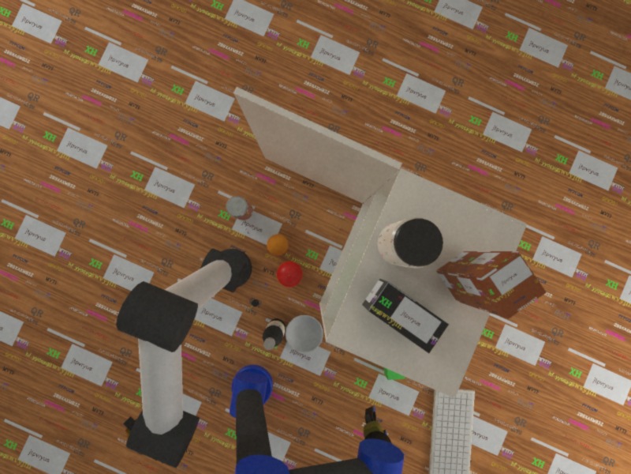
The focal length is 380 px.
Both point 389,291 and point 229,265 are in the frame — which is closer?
point 389,291

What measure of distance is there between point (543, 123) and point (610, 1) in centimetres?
49.3

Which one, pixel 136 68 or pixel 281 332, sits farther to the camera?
pixel 136 68

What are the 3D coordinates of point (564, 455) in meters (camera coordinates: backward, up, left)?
(-1.270, -0.724, -0.826)

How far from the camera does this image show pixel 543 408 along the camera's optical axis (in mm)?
1275

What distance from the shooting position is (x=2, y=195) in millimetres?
1276

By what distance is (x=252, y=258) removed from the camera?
128.0 centimetres

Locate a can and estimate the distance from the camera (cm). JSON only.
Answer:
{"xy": [239, 208], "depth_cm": 116.3}

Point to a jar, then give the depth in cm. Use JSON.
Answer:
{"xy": [411, 242], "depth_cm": 60.0}

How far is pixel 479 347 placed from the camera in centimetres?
127.9

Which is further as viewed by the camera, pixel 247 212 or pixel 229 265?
pixel 247 212

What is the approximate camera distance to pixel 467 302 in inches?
26.89

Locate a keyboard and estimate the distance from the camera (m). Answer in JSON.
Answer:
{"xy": [452, 433], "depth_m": 1.254}

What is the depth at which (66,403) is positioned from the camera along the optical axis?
1.25m

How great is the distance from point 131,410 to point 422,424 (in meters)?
0.96

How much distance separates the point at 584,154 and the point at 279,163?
1.04 meters

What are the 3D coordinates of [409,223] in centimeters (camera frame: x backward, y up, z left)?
(-60.1, 2.2, -14.8)

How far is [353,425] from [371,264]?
30.34 inches

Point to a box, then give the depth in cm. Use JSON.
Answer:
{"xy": [405, 315], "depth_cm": 66.0}

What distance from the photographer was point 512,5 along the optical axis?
132.3 cm

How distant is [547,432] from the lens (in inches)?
50.08
